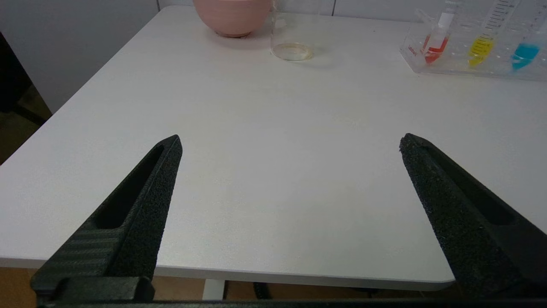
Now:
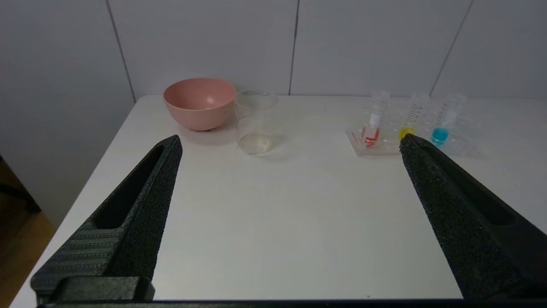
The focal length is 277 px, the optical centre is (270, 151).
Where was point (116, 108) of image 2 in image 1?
[140, 23]
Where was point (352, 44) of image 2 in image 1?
out of view
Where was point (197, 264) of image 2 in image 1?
[218, 152]
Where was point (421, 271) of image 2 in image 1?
[503, 187]
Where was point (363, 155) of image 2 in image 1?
[421, 72]
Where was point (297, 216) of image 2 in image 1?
[341, 119]
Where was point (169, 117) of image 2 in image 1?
[196, 25]
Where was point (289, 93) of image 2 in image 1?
[333, 15]
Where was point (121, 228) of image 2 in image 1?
on the gripper
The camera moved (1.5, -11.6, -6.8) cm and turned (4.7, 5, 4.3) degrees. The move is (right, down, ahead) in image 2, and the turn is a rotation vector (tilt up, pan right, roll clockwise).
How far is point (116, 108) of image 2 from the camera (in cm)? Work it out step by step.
Same point in image 1: (140, 23)
Lens distortion: small
With the camera's turn undone = (140, 23) rotated by (-4.7, -5, -4.3) degrees = (105, 55)
Shift in y = 55 - 108 = -53 px
Pixels from centre = 55 - 151 = -96 px
Depth = (focal length · move down - pixels from centre · move ahead) / shift = (277 · (-11.6) - (-96) · (-6.8)) / (-53) = (-3213.2 - 652.8) / (-53) = -3866 / (-53) = 72.9 cm
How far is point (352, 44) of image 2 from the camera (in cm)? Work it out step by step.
Same point in image 1: out of view, so can't triangulate
Depth ≈ 66.5 cm
